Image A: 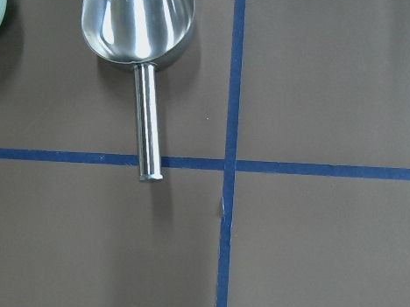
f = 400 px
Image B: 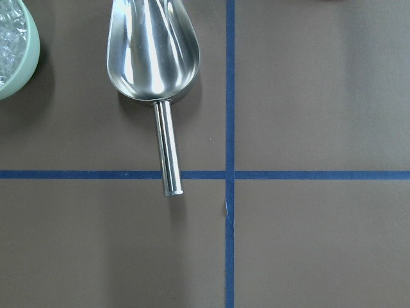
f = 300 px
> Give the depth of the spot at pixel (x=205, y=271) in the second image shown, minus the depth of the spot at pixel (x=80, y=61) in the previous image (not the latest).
-2.1 inches
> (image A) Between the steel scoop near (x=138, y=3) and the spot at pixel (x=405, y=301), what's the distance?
13.5 inches
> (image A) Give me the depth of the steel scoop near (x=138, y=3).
14.2 inches
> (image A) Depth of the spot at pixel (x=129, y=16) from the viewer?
14.1 inches
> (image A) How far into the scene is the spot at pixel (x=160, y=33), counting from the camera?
13.9 inches
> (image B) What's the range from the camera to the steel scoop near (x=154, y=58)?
12.6 inches
